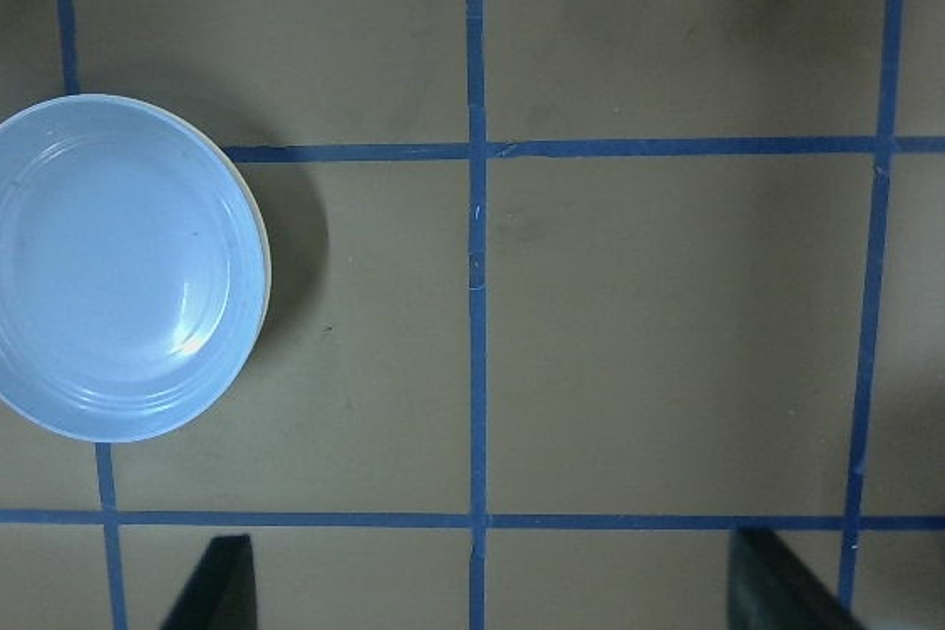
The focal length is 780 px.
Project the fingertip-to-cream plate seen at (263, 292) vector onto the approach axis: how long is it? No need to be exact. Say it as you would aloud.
Two hundred eighty-seven millimetres
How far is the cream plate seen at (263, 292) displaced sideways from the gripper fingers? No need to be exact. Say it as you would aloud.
Left: one hundred nine millimetres
